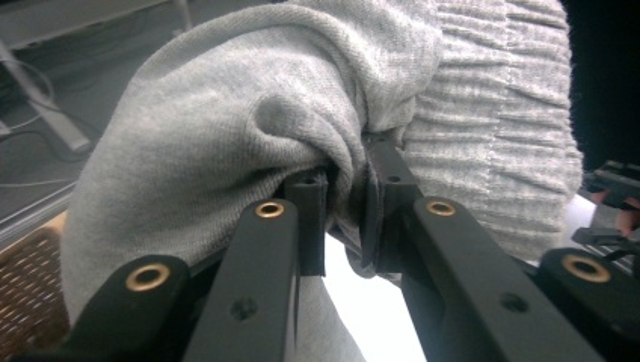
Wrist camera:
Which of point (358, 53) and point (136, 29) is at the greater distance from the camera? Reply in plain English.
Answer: Between point (358, 53) and point (136, 29), the object deeper in the scene is point (136, 29).
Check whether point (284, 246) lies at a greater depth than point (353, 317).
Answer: nope
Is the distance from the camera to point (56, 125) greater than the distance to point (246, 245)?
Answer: yep
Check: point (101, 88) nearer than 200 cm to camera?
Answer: yep
